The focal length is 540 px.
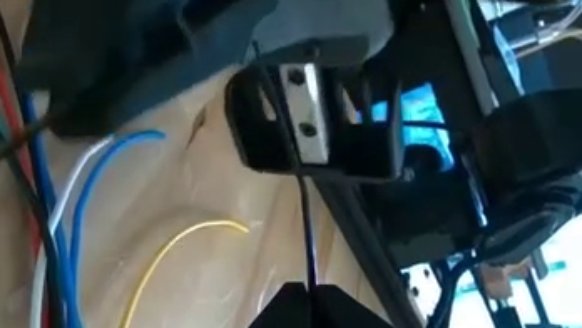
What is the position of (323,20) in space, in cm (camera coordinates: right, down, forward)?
(0.7, -3.1, 12.3)

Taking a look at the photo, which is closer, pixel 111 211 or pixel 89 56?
pixel 89 56

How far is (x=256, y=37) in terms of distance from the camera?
0.105 m

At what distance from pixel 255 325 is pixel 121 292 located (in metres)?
0.101

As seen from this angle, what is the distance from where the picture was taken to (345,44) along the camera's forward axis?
13.3 cm

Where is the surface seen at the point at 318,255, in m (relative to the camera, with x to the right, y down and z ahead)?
(0.016, 0.055, 0.325)

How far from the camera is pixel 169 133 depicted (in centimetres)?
22.6

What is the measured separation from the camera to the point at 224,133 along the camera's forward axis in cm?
27.2

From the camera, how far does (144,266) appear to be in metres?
0.181

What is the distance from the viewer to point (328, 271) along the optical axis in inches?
13.02

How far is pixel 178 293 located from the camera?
0.630ft

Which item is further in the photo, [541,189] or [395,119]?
[541,189]

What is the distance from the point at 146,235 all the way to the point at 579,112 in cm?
27.6

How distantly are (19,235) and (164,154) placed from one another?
0.270 ft

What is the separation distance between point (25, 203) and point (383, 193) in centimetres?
29.0

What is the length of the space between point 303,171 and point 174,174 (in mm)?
60

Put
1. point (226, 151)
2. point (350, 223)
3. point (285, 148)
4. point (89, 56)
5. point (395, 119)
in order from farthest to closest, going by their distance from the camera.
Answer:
point (350, 223), point (226, 151), point (285, 148), point (395, 119), point (89, 56)

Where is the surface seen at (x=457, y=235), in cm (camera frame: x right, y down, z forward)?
(11.3, 4.9, 37.2)

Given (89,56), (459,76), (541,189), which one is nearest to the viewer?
(89,56)

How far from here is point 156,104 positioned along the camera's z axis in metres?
0.085

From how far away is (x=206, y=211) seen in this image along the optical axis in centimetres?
23.0

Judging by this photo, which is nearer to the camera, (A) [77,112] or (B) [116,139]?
(A) [77,112]

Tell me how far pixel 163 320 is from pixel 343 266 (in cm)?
19.6
